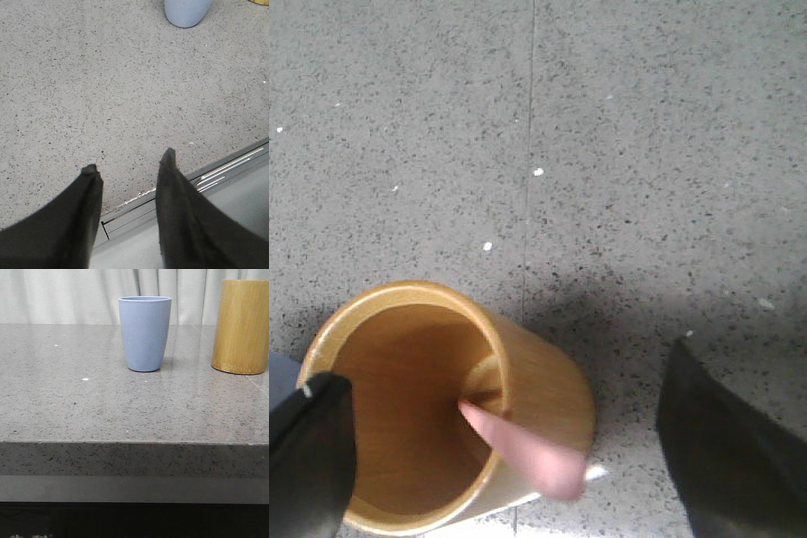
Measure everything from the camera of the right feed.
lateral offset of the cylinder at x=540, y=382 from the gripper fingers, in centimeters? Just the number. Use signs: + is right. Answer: +1.4
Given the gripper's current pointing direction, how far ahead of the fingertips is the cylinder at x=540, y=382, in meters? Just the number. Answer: 0.071
